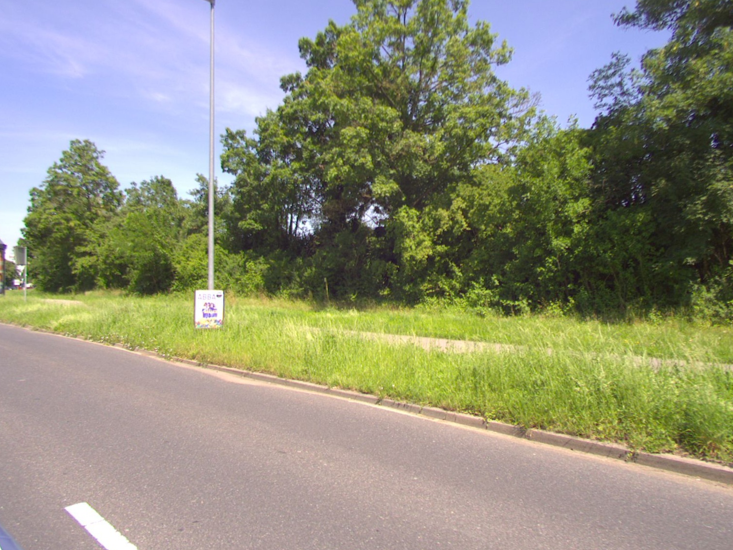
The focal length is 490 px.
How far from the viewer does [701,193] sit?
1438cm

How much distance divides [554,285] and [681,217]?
14.7ft

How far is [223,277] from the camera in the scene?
115ft

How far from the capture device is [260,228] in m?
37.4

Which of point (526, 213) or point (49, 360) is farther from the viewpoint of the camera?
point (526, 213)

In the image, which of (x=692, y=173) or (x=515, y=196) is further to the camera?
(x=515, y=196)

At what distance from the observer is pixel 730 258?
1420 cm

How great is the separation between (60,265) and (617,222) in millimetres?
62842

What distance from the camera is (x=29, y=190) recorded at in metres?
54.6

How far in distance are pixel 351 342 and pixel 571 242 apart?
11321 millimetres

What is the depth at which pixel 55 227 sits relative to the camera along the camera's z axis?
54.1 meters

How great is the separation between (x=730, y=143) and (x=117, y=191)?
59679 millimetres

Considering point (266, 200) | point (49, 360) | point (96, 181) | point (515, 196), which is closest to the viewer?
point (49, 360)

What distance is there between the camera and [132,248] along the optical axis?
130 ft

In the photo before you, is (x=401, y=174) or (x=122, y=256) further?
(x=122, y=256)

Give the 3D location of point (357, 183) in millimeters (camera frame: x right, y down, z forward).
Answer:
(-442, -4390, 23939)

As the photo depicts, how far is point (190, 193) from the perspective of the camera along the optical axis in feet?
148

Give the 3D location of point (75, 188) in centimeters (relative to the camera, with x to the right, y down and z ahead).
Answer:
(-3109, -894, 5199)

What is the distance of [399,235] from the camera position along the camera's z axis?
22.7 m

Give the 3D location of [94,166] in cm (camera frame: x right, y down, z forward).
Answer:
(-3026, -1174, 5428)

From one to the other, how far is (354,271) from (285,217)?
1402 cm

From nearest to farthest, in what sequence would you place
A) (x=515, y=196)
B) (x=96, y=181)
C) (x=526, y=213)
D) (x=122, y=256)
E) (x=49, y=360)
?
(x=49, y=360)
(x=515, y=196)
(x=526, y=213)
(x=122, y=256)
(x=96, y=181)

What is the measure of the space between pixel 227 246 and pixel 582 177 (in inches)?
1069
